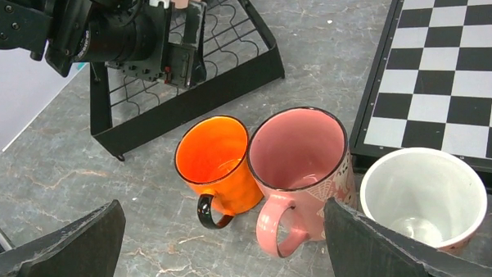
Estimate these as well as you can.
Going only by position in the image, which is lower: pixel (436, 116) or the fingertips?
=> The fingertips.
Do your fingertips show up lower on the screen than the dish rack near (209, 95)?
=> Yes.
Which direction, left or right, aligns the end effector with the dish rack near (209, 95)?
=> Left.
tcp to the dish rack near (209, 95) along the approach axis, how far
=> Roughly 30.3 cm.
